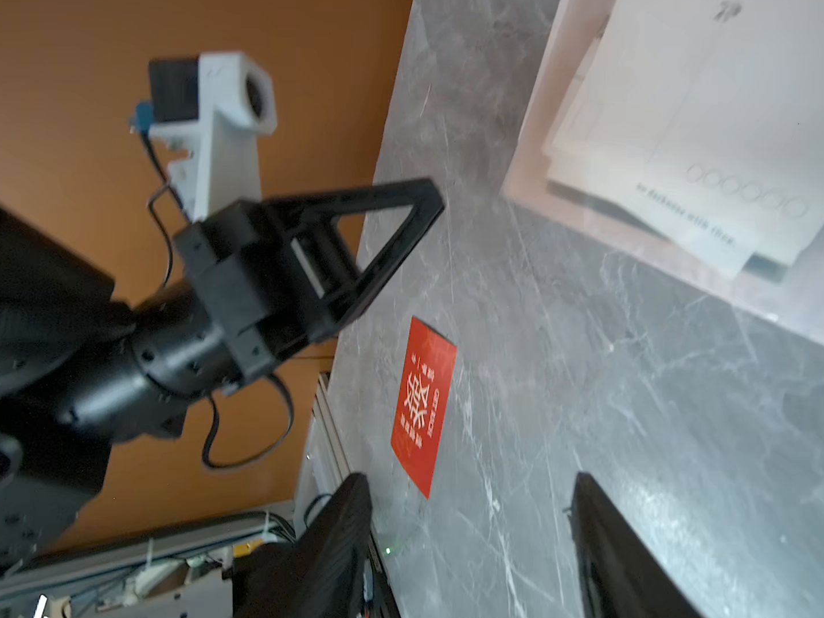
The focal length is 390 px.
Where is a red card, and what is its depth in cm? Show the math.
Location: (431, 355)
Endpoints: (409, 474), (435, 332)
Size in pixels = sqrt((435 - 409)**2 + (474 - 332)**2) = 144 px
True size ~ 14.3 cm
Distance from the camera = focal length * true size / size in pixels = 390 * 14.3 / 144 = 38.7 cm
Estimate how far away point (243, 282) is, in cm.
15.2
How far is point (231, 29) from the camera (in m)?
0.444
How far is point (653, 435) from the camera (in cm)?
20.1
